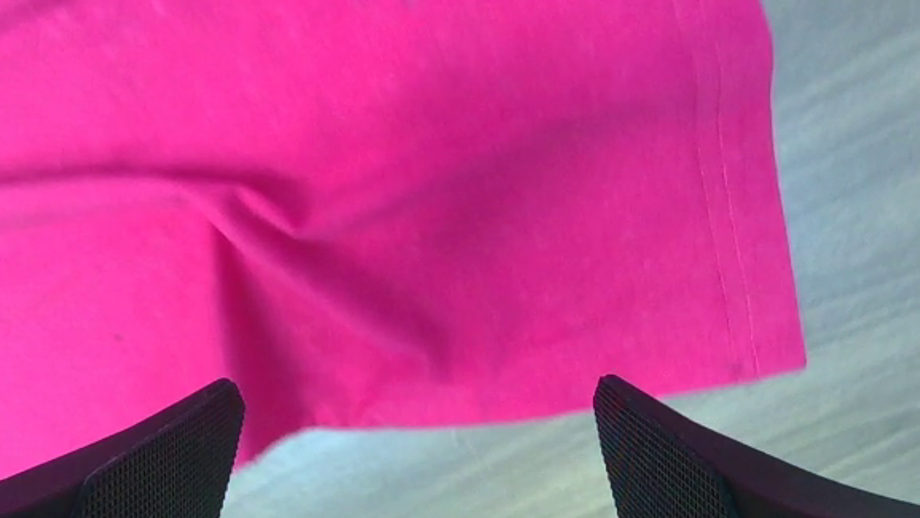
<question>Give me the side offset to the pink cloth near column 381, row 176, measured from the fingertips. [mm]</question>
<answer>From here, 12 millimeters to the left.</answer>
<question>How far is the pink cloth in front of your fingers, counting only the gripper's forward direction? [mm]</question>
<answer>81 millimeters from the fingertips.</answer>
